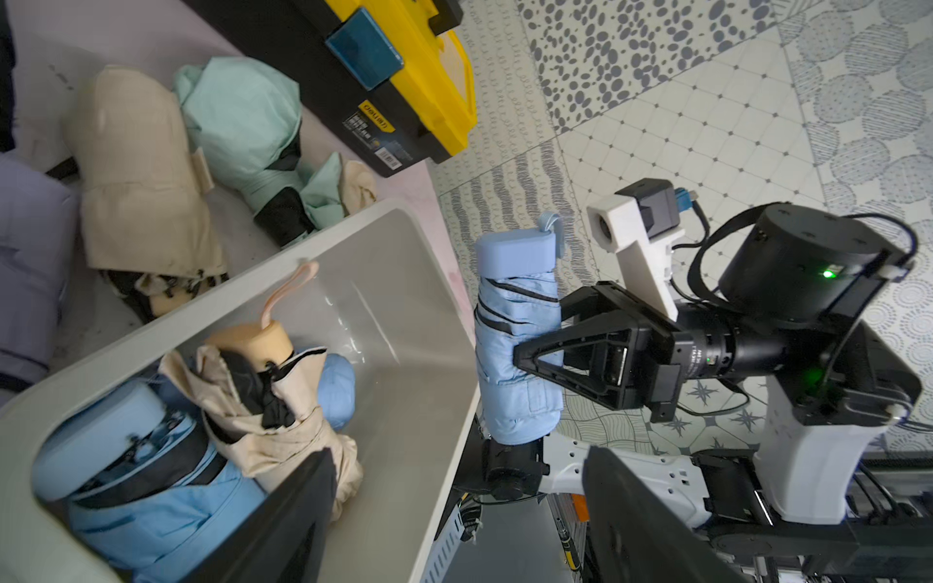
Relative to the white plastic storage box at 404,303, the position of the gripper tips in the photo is lower.
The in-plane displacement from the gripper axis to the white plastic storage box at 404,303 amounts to 6.2 cm to the left and 9.8 cm down.
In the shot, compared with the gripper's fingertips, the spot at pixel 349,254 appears higher.
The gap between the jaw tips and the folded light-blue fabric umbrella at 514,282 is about 14.7 cm.
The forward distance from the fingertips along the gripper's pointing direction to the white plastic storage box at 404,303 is 25.8 cm.
